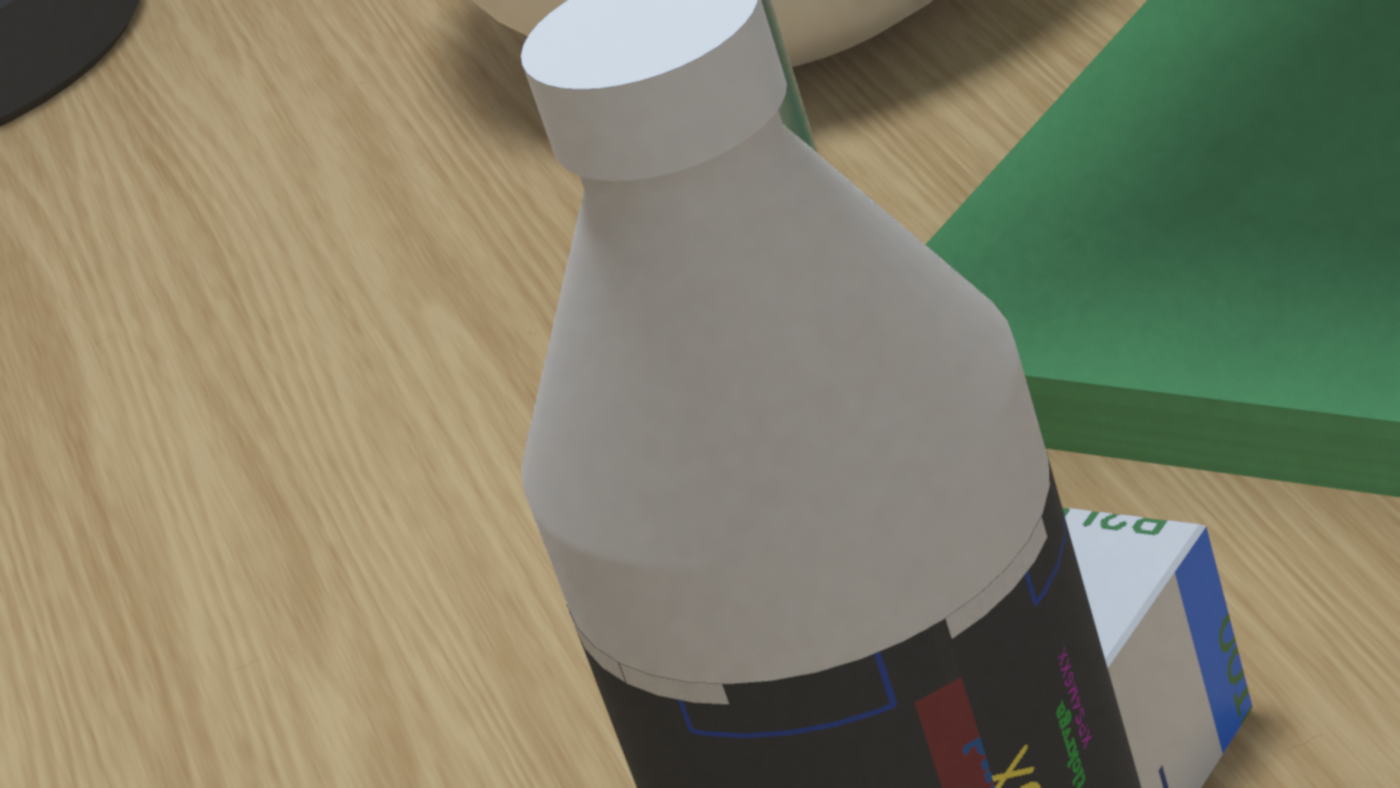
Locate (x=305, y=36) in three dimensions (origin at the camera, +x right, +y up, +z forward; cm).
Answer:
(-10.4, 9.4, 91.9)

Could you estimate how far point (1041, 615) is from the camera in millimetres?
450

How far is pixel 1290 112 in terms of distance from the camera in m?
0.71

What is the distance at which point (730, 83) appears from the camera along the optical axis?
1.363ft

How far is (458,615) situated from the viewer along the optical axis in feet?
2.21

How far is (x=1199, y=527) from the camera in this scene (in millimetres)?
562

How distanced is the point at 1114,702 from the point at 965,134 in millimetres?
314

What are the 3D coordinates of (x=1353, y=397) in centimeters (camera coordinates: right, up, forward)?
(11.6, -0.1, 61.9)

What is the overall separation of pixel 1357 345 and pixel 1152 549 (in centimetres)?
9.2

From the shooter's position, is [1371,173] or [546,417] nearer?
[546,417]

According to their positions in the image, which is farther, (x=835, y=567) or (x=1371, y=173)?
(x=1371, y=173)

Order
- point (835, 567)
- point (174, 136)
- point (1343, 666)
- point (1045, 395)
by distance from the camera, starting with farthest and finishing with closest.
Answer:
point (174, 136) → point (1045, 395) → point (1343, 666) → point (835, 567)

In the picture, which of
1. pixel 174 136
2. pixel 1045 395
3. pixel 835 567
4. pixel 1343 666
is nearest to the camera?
pixel 835 567

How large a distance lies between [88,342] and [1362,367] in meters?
0.32

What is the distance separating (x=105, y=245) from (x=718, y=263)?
1.483 feet

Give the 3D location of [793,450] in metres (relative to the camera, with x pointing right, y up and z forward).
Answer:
(0.011, -0.007, 0.424)

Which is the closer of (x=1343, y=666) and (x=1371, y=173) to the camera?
(x=1343, y=666)

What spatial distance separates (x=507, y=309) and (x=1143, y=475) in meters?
0.18

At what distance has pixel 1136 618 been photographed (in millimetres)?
547

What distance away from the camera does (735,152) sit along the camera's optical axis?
1.383 feet

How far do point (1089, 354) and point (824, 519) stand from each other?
0.24 metres

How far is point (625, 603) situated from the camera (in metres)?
0.44

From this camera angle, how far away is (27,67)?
3.021 ft
